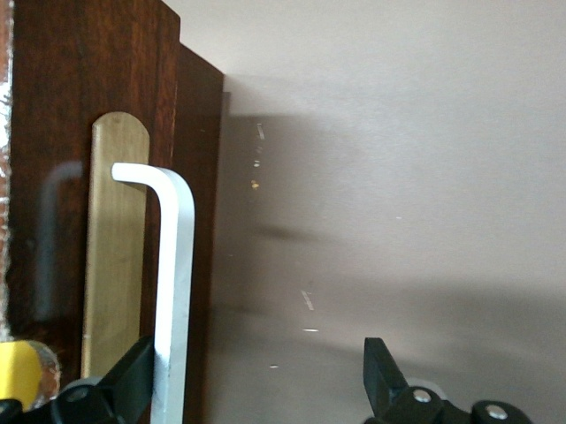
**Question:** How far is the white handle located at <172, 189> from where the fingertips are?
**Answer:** About 0.085m.

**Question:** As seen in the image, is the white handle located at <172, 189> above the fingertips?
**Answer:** Yes.

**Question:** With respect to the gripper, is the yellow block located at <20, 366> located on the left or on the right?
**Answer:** Left!

